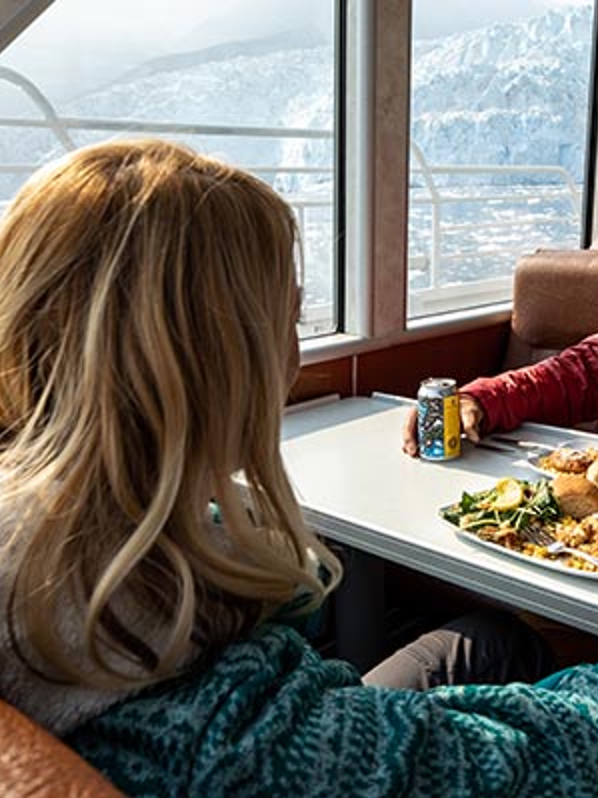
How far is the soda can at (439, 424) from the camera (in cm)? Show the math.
Edge pixels: (437, 377), (441, 462)
Actual size ≈ 15.4 cm
Size in the image = √((441 - 437)² + (462 - 377)²) = 85 px
Focal length ≈ 970 px
Distance from the camera = focal length · actual size / size in the image = 970 · 15.4 / 85 = 175.7 cm
